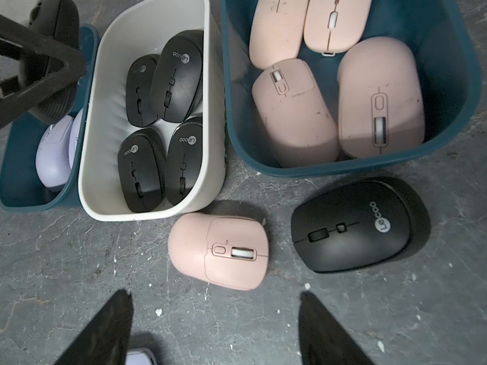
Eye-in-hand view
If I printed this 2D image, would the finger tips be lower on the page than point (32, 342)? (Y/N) N
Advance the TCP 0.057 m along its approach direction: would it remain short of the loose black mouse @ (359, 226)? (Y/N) Y
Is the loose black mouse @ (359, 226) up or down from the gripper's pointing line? down
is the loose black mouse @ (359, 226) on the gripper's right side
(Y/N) Y
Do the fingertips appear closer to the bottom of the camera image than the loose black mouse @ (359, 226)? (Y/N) Y
